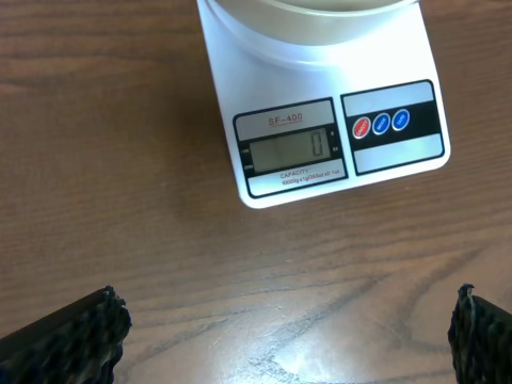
Could you tell me how far to the left or right the small white digital scale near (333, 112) is from the fingers?
Right: 0.028 meters.
Could you tell me how far to the left or right the display is from the fingers?
Right: 0.006 meters.
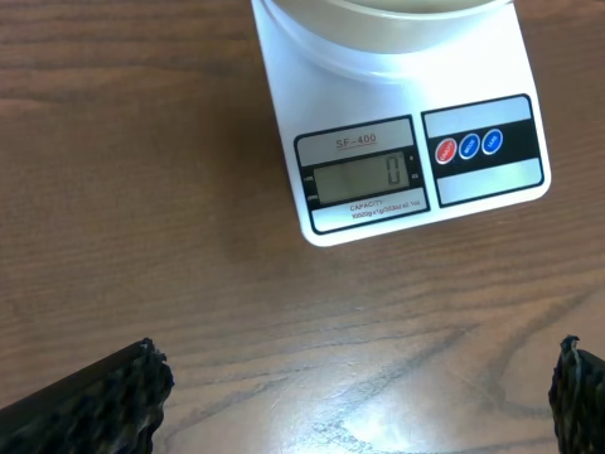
Could you tell me how far to the left or right the small white digital scale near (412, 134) is from the fingers?
Right: 0.028 meters.
Could you tell me how far to the left or right the display is from the fingers?
Right: 0.001 meters.
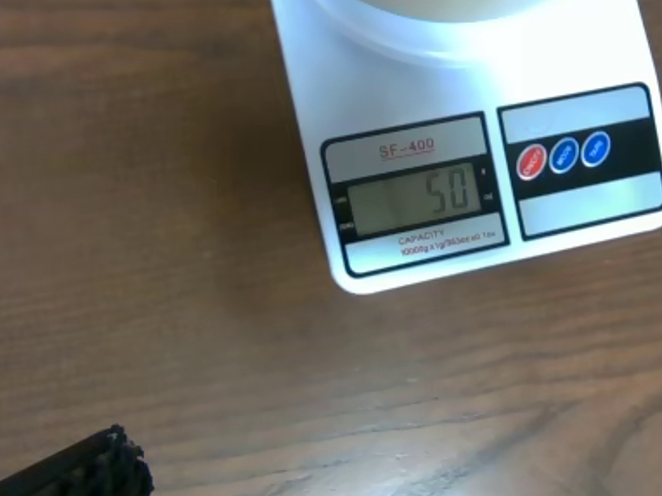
Could you tell me how far to the left or right the small white digital scale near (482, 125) is from the fingers?
Right: 0.028 meters.
Could you tell me how far to the left or right the display is from the fingers?
Right: 0.007 meters.
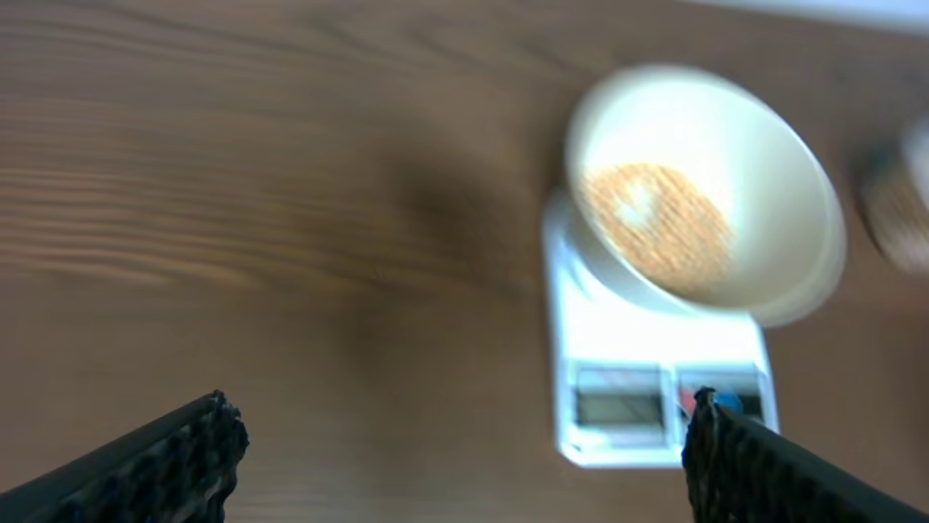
Could you tell me how far to the left or right the small white digital scale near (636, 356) is from the fingers?
Right: 0.114 meters.
Could you tell me how far to the left or right the bowl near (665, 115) is from the fingers?
Right: 0.138 meters.
